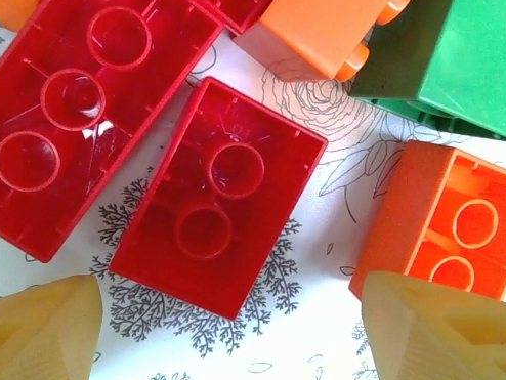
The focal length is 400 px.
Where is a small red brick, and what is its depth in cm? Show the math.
Position in the image: (216, 196)
Edges: (168, 294), (265, 107)
Size in the image = sqrt((265 - 168)^2 + (294 - 107)^2) = 211 px
Actual size ≈ 5.0 cm
Distance from the camera = focal length * actual size / size in the image = 400 * 5.0 / 211 = 9.5 cm
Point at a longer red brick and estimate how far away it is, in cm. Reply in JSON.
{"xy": [62, 94], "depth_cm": 8.9}
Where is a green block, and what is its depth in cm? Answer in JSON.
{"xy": [472, 12], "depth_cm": 8.4}
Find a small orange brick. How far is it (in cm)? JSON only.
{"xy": [452, 226], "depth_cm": 10.3}
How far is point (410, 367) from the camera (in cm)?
7.2
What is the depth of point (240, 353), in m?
0.119
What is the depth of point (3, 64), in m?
0.079
